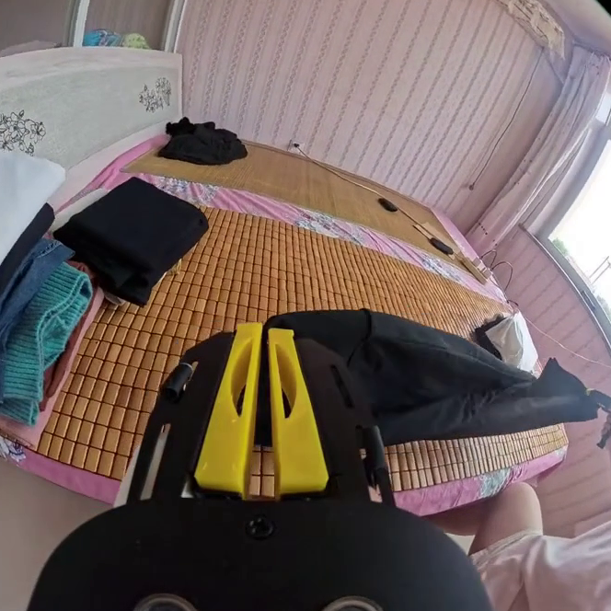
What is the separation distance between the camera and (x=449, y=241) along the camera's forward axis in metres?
1.81

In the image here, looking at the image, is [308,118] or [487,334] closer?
[487,334]

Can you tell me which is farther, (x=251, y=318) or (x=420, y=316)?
(x=420, y=316)

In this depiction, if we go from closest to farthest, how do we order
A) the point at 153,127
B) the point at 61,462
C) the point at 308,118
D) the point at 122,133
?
1. the point at 61,462
2. the point at 122,133
3. the point at 153,127
4. the point at 308,118

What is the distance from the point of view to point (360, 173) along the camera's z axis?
2.13 m

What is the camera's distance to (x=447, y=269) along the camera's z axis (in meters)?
1.45

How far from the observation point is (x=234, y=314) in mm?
654

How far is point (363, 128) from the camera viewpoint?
1.84 m

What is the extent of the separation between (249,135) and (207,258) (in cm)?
165.3

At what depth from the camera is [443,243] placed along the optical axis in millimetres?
1640

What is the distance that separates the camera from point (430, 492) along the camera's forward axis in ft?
1.69

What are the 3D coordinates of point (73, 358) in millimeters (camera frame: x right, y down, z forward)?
(-479, 104, 390)

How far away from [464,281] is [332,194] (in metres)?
0.96

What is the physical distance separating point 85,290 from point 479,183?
119.71 inches

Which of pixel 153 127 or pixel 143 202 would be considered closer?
pixel 143 202

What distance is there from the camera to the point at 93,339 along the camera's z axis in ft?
1.49

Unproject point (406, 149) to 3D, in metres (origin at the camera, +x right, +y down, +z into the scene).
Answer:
(0.904, -1.345, 1.965)

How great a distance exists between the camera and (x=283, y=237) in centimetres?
98.7

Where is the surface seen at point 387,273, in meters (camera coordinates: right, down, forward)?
(0.357, -0.138, 1.099)

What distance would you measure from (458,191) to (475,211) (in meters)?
0.33

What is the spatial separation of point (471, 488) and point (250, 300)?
867 mm

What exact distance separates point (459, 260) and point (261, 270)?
1.49 meters

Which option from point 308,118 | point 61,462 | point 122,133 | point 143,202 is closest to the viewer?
point 61,462
